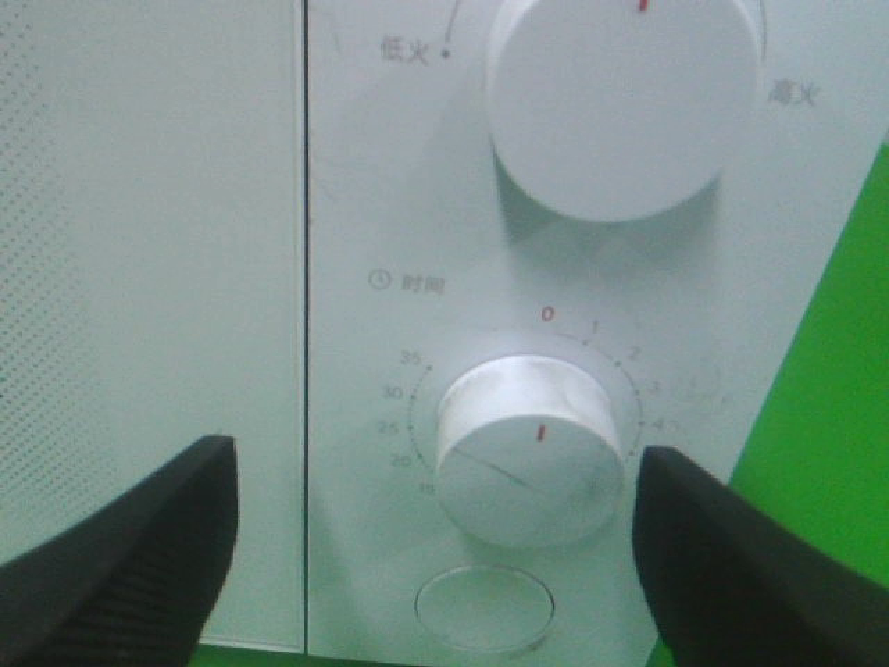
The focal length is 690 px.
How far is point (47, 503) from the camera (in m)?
0.167
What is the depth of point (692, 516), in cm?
10.5
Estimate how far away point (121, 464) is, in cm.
16.0
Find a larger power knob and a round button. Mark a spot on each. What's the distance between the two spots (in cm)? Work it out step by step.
Larger power knob: pixel (618, 97), depth ≈ 9.6 cm
Round button: pixel (485, 609), depth ≈ 17.8 cm
Difference across the image ≈ 10.7 cm
Depth difference = 17.8 − 9.6 = 8.2 cm
Distance = √(difference across the image² + depth difference²) = √(10.7² + 8.2²) = 13.5 cm
